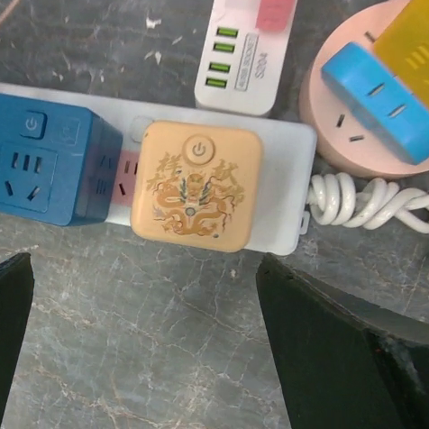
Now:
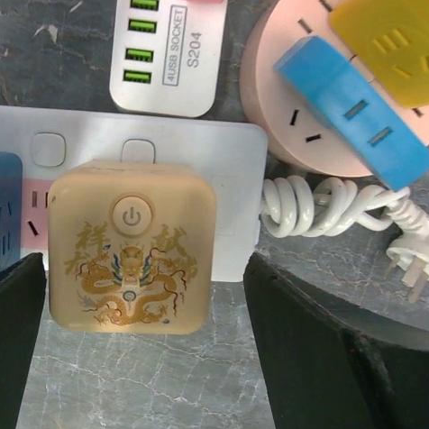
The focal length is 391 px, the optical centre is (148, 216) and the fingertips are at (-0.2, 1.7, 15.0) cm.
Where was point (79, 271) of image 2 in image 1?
[156, 188]
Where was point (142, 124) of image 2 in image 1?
[216, 117]
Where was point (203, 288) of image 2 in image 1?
[247, 213]
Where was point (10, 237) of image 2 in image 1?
[106, 185]
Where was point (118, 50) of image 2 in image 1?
[204, 64]
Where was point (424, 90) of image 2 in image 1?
out of view
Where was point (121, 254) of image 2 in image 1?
[188, 178]
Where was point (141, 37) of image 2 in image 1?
[222, 55]
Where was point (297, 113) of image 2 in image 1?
[343, 117]
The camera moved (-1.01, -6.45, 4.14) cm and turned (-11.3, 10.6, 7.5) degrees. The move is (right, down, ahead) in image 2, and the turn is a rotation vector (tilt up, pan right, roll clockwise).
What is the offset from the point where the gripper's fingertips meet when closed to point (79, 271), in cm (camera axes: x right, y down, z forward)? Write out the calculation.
Same point in image 1: (156, 188)
Lens distortion: small
Without the rotation = (156, 188) rotated by (11.3, -10.6, -7.5) degrees = (73, 111)
Disparity in y = 111 − 271 = -160 px
Pixels from centre = 111 − 216 = -105 px
Depth = (focal length × move down − pixels from centre × move ahead) / disparity = (391 × (-6.45) − (-105) × 4.14) / (-160) = (-2521.95 − (-434.7)) / (-160) = -2087.25 / (-160) = 13.0 cm
Right of the camera = (x − centre x) × depth / focal length = (79 − 148) × 13.0 / 391 = -2.3 cm
Down from the camera = (y − centre y) × depth / focal length = (271 − 216) × 13.0 / 391 = 1.8 cm
Offset = (right, down, depth) − fingertips = (-2.3, 1.8, 13.0) − (-0.2, 1.7, 15.0) = (-2.1, 0.1, -2.0) cm
Is that point where the fingertips would close? maybe
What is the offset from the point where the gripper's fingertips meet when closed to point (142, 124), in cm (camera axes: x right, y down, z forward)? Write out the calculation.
Same point in image 1: (216, 117)
Lens distortion: small
Without the rotation = (216, 117) rotated by (11.3, -10.6, -7.5) degrees = (126, 27)
Disparity in y = 27 − 124 = -97 px
Pixels from centre = 27 − 216 = -189 px
Depth = (focal length × move down − pixels from centre × move ahead) / disparity = (391 × (-6.45) − (-189) × 4.14) / (-97) = (-2521.95 − (-782.46)) / (-97) = -1739.49 / (-97) = 17.9 cm
Right of the camera = (x − centre x) × depth / focal length = (142 − 148) × 17.9 / 391 = -0.3 cm
Down from the camera = (y − centre y) × depth / focal length = (124 − 216) × 17.9 / 391 = -4.2 cm
Offset = (right, down, depth) − fingertips = (-0.3, -4.2, 17.9) − (-0.2, 1.7, 15.0) = (-0.1, -5.9, 2.9) cm
Is that point where the fingertips would close? no
